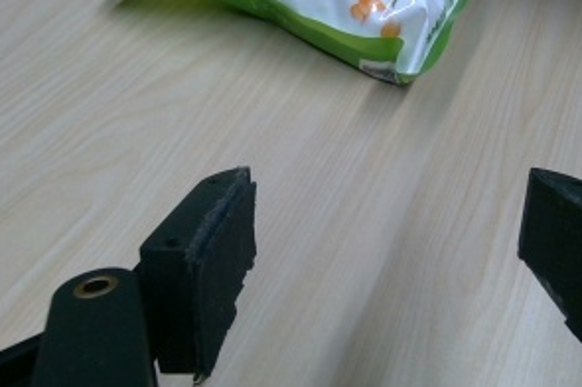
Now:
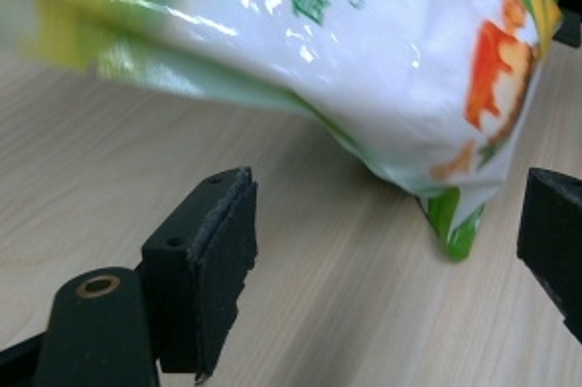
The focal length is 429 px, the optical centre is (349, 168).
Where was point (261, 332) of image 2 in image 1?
[265, 211]
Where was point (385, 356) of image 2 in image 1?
[368, 224]
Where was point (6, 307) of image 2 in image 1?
[68, 200]
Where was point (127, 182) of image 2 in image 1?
[152, 110]
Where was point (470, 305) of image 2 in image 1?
[443, 186]
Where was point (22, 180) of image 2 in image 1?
[71, 114]
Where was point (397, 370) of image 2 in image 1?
[378, 234]
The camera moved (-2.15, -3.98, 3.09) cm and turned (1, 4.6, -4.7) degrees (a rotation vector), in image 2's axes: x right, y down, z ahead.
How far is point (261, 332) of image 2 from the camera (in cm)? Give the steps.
Same point in image 1: (265, 211)
Lens distortion: small
Without the rotation = (265, 211) rotated by (-1, -4.6, 4.7) degrees = (225, 211)
Parallax in y = 211 - 332 = -121 px
Pixels from centre = 211 - 168 = 43 px
Depth = (focal length * move down - pixels from centre * move ahead) / parallax = (429 * (-3.98) - 43 * 3.09) / (-121) = (-1707.42 - 132.87) / (-121) = -1840.29 / (-121) = 15.2 cm
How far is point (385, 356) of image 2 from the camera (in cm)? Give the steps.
Same point in image 1: (368, 224)
Lens distortion: small
Without the rotation = (368, 224) rotated by (-1, -4.6, 4.7) degrees = (329, 232)
Parallax in y = 232 - 356 = -124 px
Pixels from centre = 232 - 168 = 64 px
Depth = (focal length * move down - pixels from centre * move ahead) / parallax = (429 * (-3.98) - 64 * 3.09) / (-124) = (-1707.42 - 197.76) / (-124) = -1905.18 / (-124) = 15.4 cm
